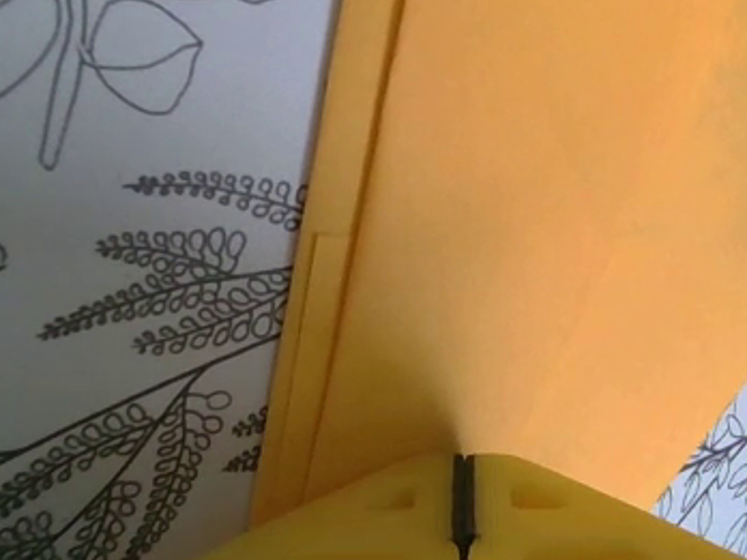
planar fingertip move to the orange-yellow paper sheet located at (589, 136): Right by 15 mm; up by 34 mm
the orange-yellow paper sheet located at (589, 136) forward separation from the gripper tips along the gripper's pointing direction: 23 mm
